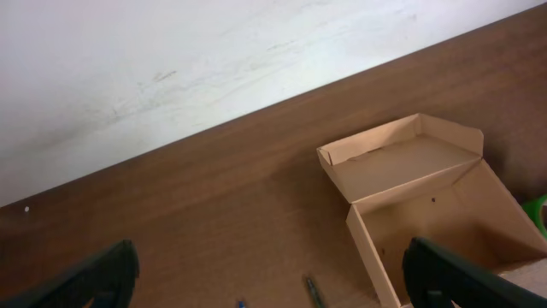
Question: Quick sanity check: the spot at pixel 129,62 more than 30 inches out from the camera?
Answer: no

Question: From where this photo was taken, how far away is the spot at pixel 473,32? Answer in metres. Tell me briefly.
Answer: The z-distance from the camera to the spot at pixel 473,32 is 0.596 metres.

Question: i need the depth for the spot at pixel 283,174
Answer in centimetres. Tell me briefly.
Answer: From the viewpoint of this photo, the spot at pixel 283,174 is 52.5 centimetres away.

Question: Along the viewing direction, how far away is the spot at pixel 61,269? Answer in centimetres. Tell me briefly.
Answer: The estimated depth of the spot at pixel 61,269 from the camera is 51.5 centimetres.

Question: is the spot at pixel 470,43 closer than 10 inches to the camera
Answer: no

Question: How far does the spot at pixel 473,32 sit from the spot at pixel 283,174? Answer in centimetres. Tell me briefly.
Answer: Between the spot at pixel 283,174 and the spot at pixel 473,32, the distance is 51.9 centimetres.

